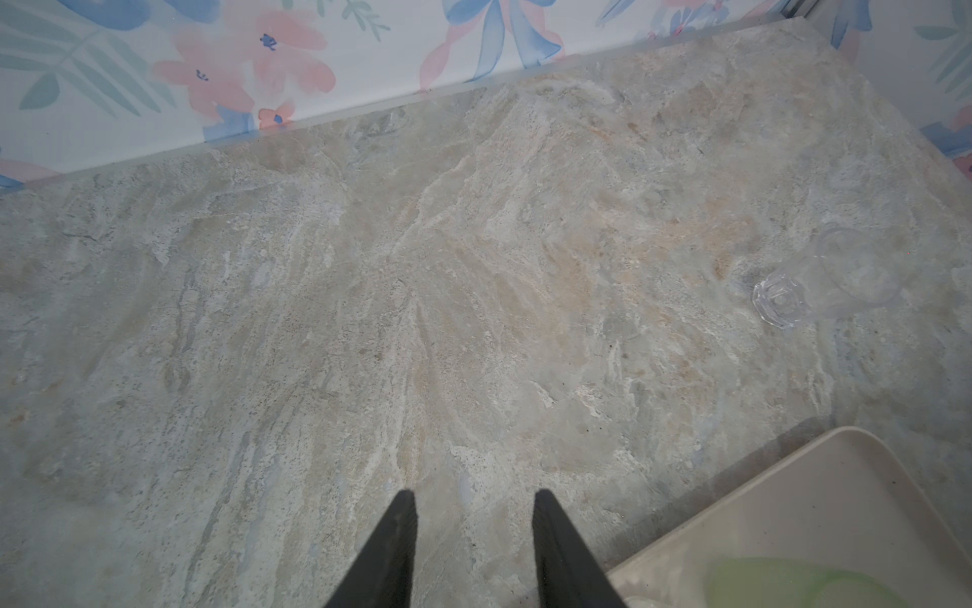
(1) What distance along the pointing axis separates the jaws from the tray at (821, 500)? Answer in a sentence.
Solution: The approach depth from the fingertips to the tray at (821, 500) is about 11.1 cm.
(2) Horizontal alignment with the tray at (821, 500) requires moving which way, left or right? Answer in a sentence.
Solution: To center on the tray at (821, 500), the arm must translate right.
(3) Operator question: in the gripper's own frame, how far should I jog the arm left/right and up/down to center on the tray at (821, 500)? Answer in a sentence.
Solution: To center the tray at (821, 500) on the tool axis, the gripper moves 26.9 cm to the right and 15.4 cm down.
